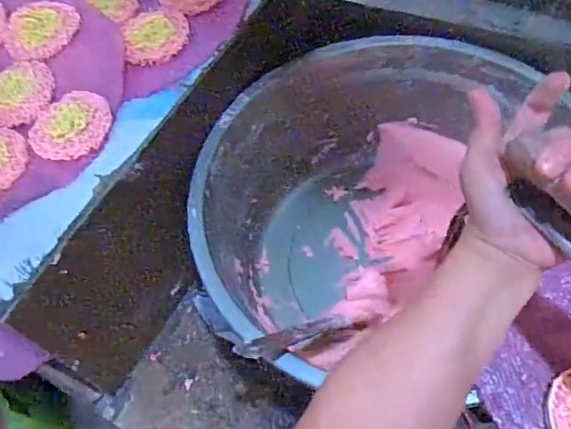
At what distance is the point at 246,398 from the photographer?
598 millimetres

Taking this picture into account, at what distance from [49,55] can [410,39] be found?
407mm

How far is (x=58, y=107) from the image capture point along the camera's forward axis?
0.502 m

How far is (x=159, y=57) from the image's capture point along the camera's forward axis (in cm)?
53.5

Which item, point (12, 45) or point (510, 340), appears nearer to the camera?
point (510, 340)

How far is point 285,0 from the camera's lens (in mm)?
603

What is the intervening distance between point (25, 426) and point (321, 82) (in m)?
1.089

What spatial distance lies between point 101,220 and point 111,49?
0.184 meters

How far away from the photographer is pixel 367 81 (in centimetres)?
67.5

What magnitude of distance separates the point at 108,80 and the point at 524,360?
0.449 meters

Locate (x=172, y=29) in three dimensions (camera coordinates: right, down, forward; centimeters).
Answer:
(-11.9, -19.3, 55.2)

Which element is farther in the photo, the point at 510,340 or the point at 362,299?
the point at 362,299

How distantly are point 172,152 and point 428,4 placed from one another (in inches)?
19.73

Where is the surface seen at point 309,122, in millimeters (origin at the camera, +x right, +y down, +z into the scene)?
(30, -116, 670)

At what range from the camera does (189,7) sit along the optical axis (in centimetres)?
57.2

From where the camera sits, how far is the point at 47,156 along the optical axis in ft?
1.566

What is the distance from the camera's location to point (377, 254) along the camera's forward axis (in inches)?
25.66

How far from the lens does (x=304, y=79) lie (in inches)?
25.23

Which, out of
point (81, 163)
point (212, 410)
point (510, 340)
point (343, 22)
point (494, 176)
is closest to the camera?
point (494, 176)

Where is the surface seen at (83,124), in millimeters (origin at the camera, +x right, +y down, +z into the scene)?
(-188, -83, 488)

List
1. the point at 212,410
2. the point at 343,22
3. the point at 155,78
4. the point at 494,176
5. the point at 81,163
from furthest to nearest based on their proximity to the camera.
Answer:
the point at 343,22 → the point at 212,410 → the point at 155,78 → the point at 81,163 → the point at 494,176

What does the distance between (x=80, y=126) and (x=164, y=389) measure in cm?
31.8

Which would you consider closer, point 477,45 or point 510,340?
point 510,340
